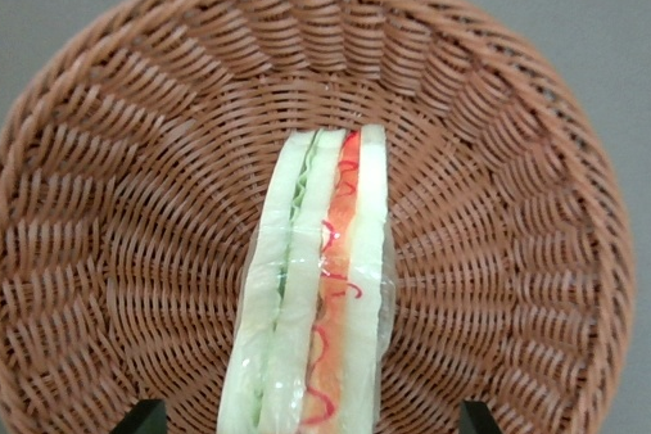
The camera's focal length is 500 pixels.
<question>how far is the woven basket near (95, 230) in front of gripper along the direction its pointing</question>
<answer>approx. 10.2 cm</answer>
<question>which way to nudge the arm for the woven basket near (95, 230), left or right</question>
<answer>left</answer>
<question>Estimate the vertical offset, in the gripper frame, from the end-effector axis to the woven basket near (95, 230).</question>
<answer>4.6 cm up</answer>
